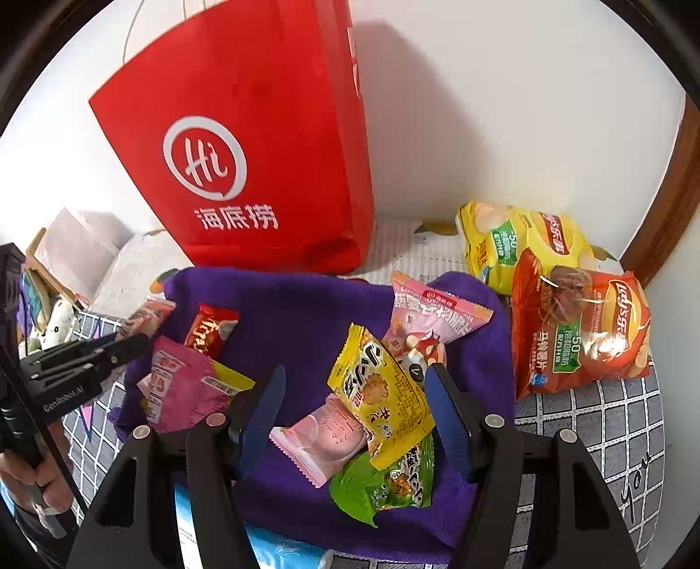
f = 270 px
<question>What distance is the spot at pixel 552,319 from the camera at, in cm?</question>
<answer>16.9 centimeters.</answer>
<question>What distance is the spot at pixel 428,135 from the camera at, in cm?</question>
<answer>24.5 centimeters.</answer>
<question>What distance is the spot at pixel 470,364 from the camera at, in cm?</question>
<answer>18.9 centimeters.</answer>
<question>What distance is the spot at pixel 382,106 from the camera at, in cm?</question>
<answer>22.5 centimeters.</answer>
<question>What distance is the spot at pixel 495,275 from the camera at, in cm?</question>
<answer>21.9 centimeters.</answer>
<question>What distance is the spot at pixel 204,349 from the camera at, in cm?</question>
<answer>22.0 centimeters.</answer>
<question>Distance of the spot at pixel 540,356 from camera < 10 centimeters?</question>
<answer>No.</answer>
